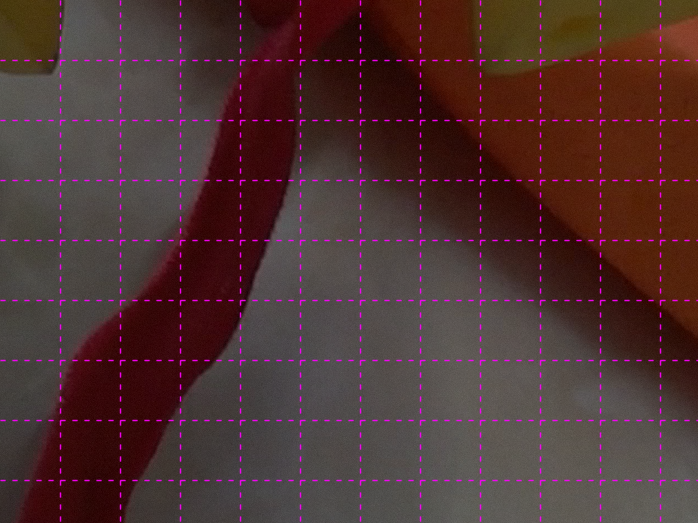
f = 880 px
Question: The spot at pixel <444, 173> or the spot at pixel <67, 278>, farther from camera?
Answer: The spot at pixel <444, 173>.

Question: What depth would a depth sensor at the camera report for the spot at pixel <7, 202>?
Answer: Roughly 4.0 inches.

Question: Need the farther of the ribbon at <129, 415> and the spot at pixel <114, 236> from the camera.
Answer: The spot at pixel <114, 236>.

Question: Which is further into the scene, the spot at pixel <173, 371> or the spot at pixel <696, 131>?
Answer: The spot at pixel <696, 131>.

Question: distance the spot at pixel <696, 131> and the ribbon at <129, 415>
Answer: Roughly 3.5 inches.

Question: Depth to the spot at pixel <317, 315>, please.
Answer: Roughly 4.5 inches.

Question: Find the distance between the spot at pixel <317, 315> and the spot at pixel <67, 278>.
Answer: Roughly 1.3 inches.

